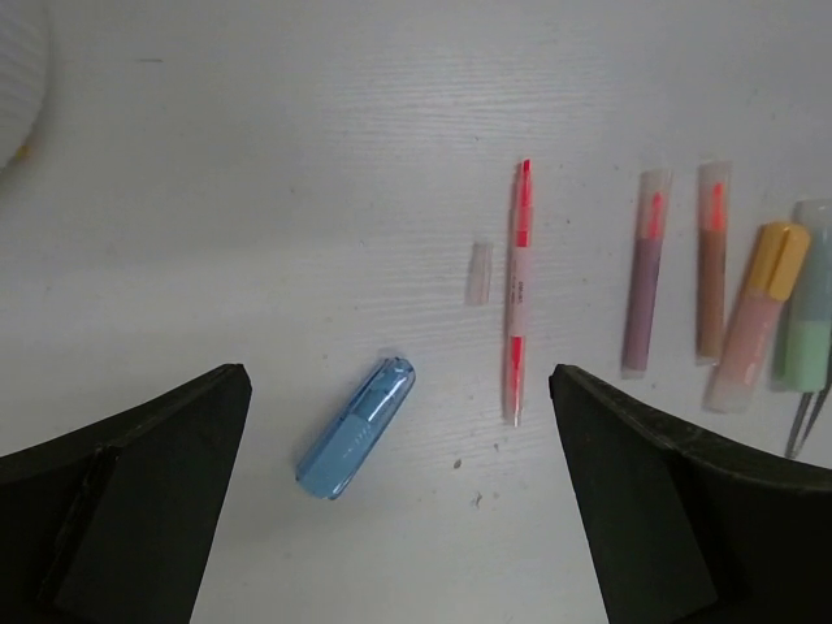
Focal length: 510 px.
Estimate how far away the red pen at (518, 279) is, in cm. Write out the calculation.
Actual size ≈ 14.5 cm
Edges: (512, 423), (524, 160)
Size in the image = √((524 - 512)² + (423 - 160)²) = 263 px
Depth = focal length · actual size / size in the image = 510 · 14.5 / 263 = 28.1 cm
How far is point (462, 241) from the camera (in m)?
0.269
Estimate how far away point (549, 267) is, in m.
0.281
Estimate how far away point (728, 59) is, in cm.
27.9
